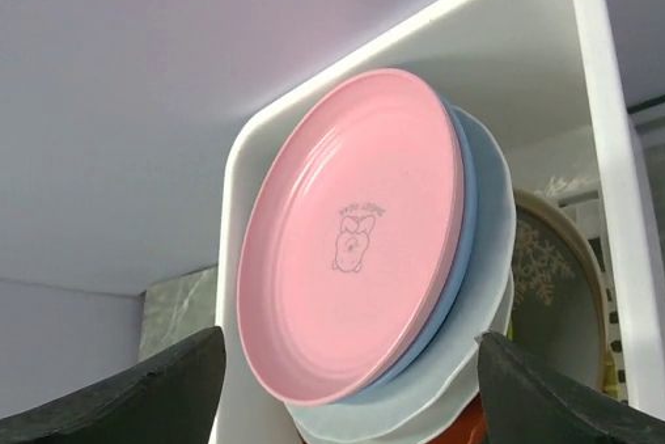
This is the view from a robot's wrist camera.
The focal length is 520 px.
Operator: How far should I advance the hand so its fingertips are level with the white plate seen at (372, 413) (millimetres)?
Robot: Ignoring sideways offset, the white plate seen at (372, 413) is ahead of the fingertips along the gripper's pointing direction by 38 mm.
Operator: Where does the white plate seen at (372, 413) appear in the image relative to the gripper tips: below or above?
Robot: In the image, the white plate seen at (372, 413) is below the gripper tips.
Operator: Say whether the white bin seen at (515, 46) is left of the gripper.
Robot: nope
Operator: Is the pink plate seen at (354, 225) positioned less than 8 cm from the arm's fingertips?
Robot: nope
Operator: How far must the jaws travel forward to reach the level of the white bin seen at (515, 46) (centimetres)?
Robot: Projected onto the approach axis, the distance from the fingertips to the white bin seen at (515, 46) comes to 19.9 cm.
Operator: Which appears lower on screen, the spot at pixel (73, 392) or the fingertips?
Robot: The spot at pixel (73, 392) is lower in the 2D image.
